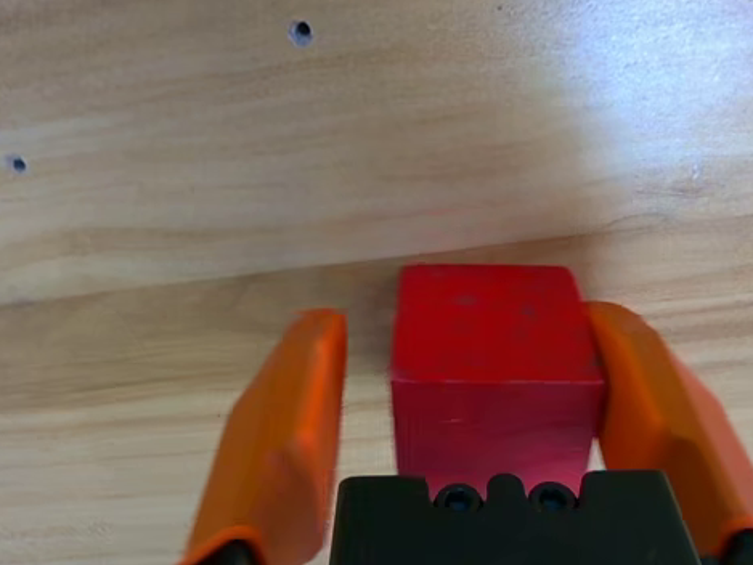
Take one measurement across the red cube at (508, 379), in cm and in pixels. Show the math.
Real size ~ 3.9 cm
Opposite edges: (390, 379), (604, 379)
Size in pixels = 604 - 390 = 214 px
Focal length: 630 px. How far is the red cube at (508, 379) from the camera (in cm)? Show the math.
Depth = focal length * real size / size in pixels = 630 * 3.9 / 214 = 11.5 cm
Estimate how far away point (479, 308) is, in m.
0.130
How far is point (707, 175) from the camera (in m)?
0.134
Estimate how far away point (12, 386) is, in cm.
17.7
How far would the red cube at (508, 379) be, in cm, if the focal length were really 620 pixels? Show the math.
Depth = focal length * real size / size in pixels = 620 * 3.9 / 214 = 11.3 cm
